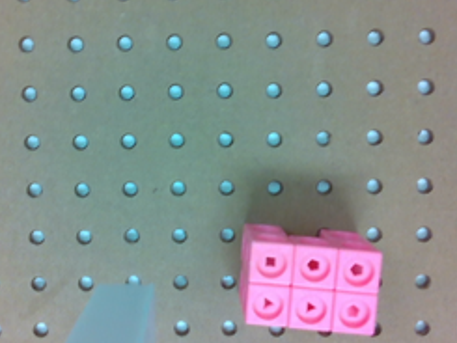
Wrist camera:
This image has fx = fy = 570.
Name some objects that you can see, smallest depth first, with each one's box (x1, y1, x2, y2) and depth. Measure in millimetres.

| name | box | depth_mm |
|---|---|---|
| pink toy block | [242, 224, 293, 285] | 253 |
| pink toy block | [321, 229, 382, 293] | 255 |
| pink toy block | [289, 235, 338, 291] | 255 |
| pink toy block | [289, 287, 334, 332] | 256 |
| pink toy block | [242, 283, 291, 326] | 256 |
| pink toy block | [332, 291, 379, 336] | 257 |

